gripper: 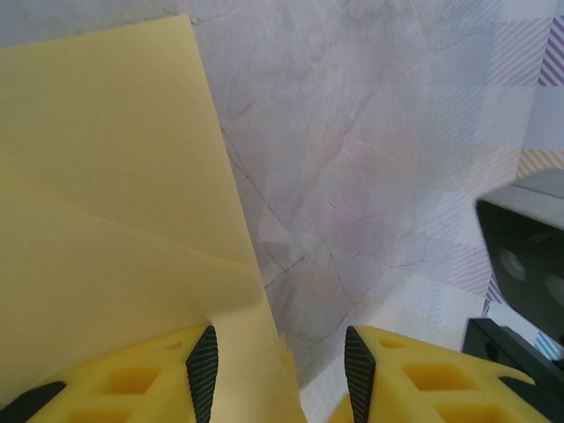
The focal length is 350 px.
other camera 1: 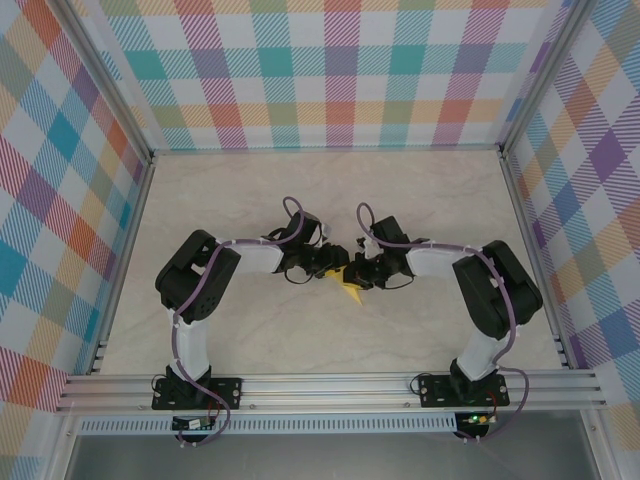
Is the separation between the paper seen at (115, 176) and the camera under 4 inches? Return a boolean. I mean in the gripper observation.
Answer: True
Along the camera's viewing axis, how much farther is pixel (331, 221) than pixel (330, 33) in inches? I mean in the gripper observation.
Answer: ~1.0 inches
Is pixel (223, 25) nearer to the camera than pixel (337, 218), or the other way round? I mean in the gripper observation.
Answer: Pixel (223, 25)
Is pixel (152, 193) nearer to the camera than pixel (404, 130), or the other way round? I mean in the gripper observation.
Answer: Pixel (152, 193)
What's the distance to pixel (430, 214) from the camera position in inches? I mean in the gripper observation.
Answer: ~8.8 inches
